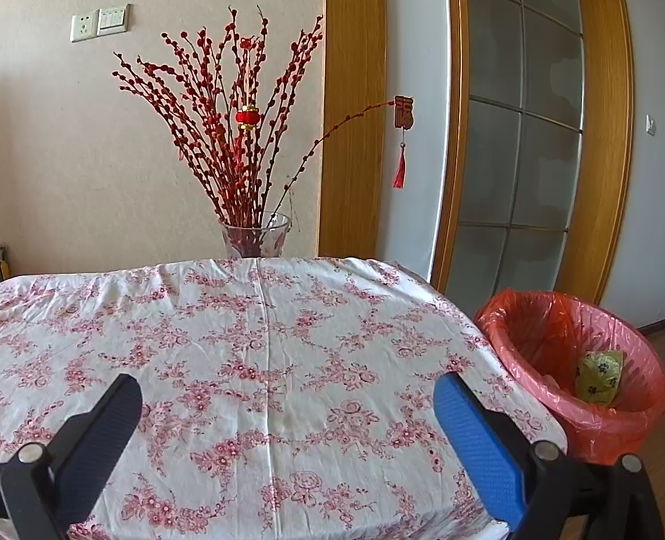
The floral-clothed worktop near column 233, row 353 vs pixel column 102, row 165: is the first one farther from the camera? No.
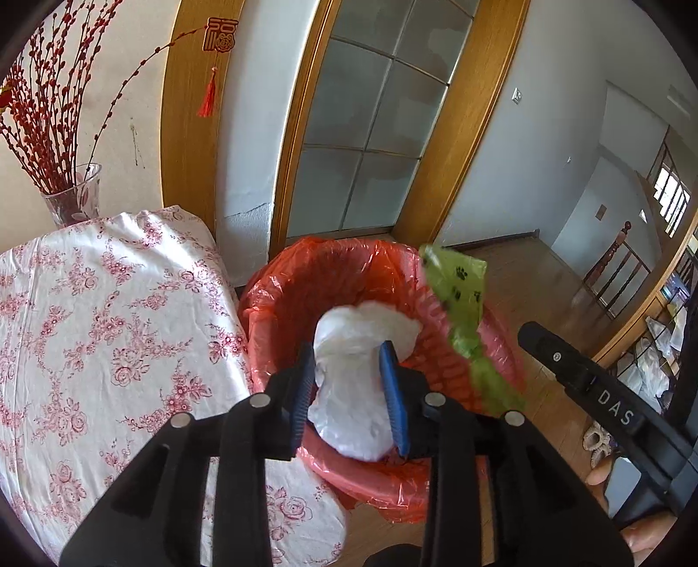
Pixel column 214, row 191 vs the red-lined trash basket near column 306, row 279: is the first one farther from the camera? Yes.
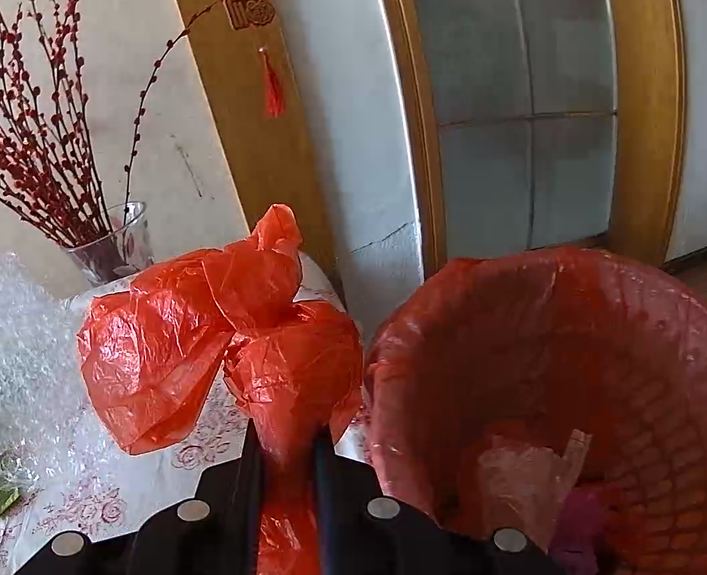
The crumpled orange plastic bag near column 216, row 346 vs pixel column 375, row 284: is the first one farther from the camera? No.
